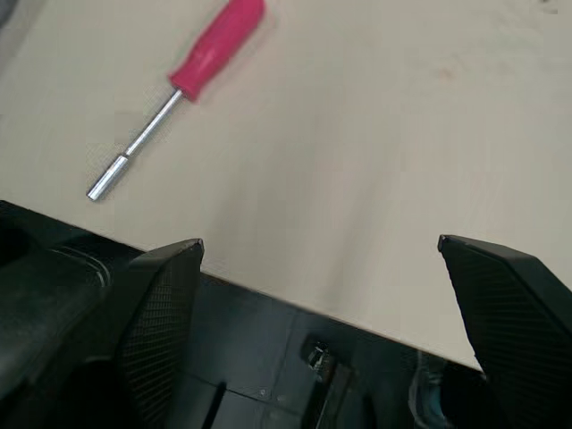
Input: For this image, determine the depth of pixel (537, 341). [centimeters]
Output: approx. 6.2 centimeters
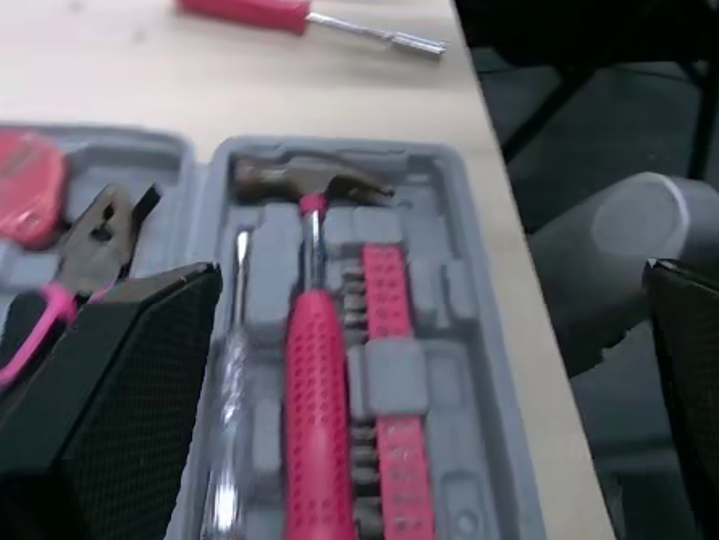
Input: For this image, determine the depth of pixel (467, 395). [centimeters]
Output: approx. 23.6 centimeters
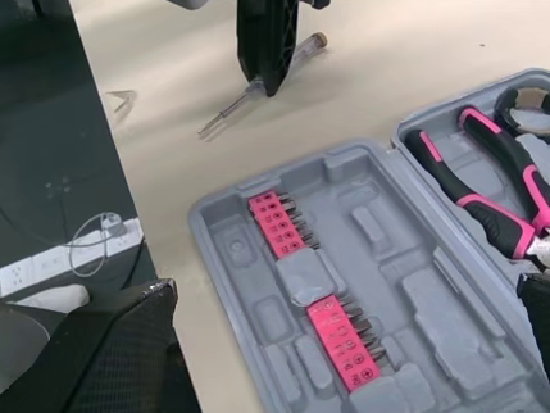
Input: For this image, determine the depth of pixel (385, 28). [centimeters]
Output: approx. 40.2 centimeters
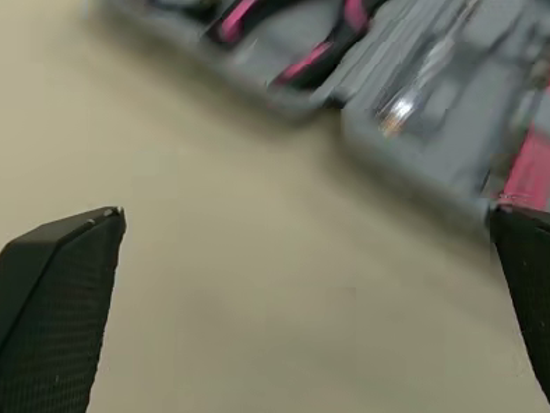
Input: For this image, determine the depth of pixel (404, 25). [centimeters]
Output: approx. 24.1 centimeters
